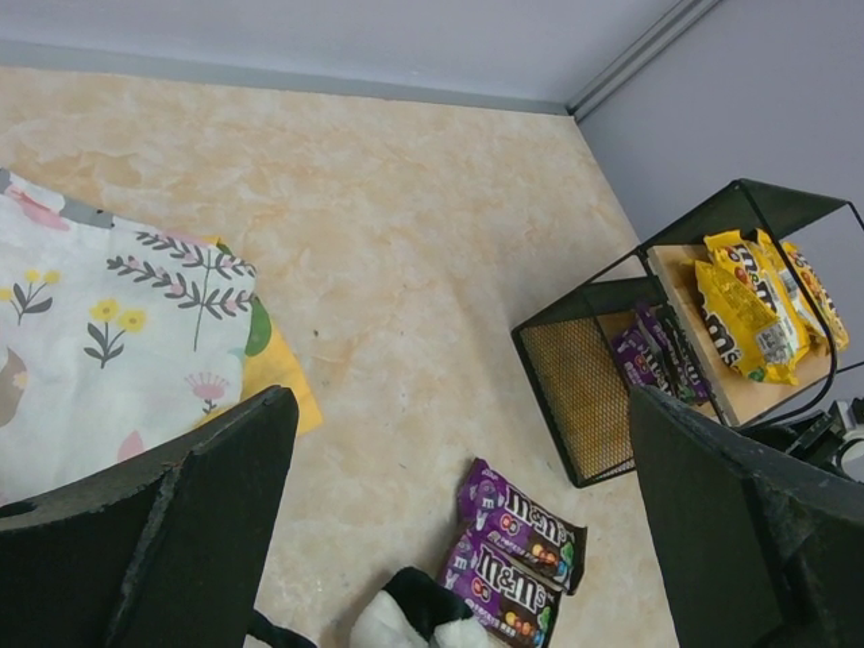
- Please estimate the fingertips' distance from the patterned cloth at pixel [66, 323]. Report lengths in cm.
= 26.4
